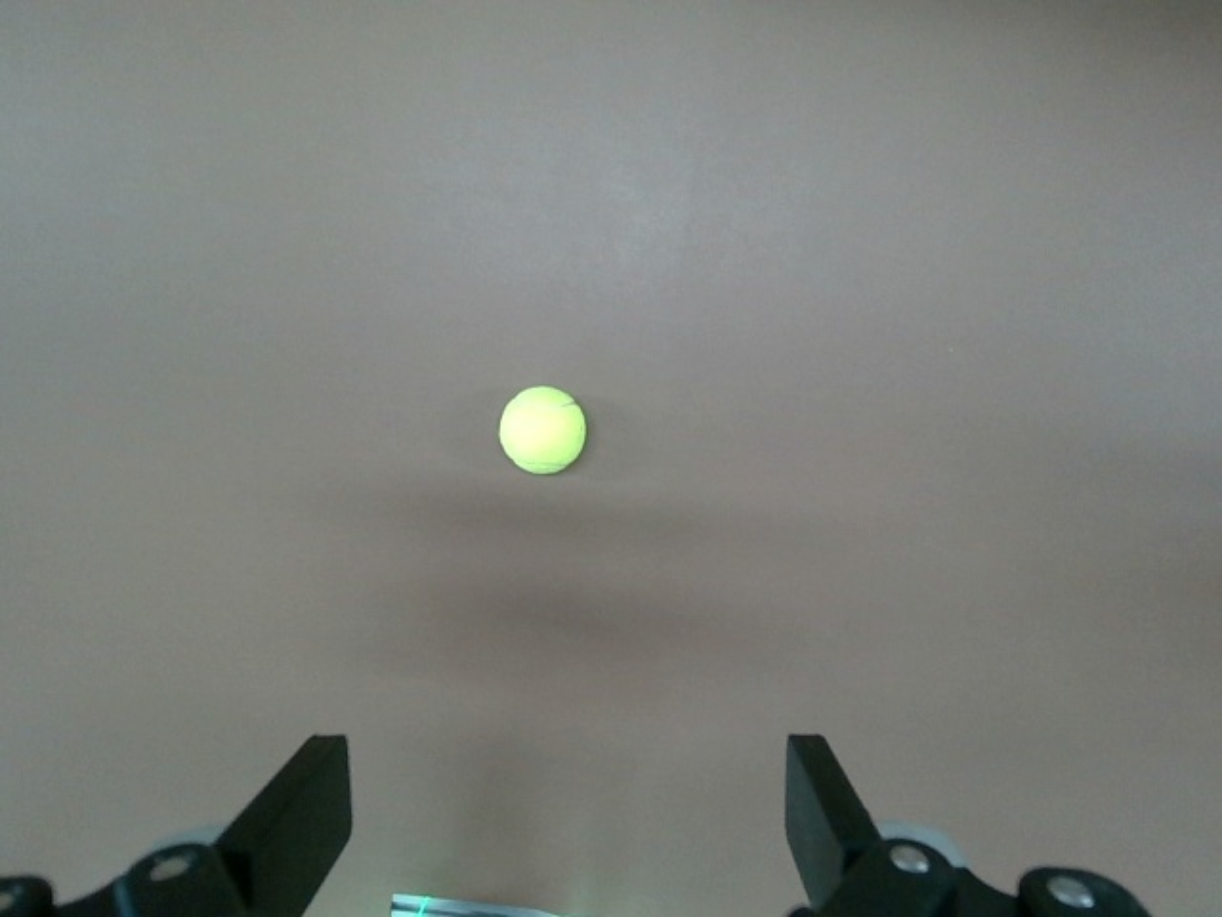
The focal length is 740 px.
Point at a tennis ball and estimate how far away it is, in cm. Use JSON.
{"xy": [541, 421], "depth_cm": 54.8}
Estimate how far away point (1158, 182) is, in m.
0.560
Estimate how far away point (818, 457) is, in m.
0.602
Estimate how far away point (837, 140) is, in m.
0.557
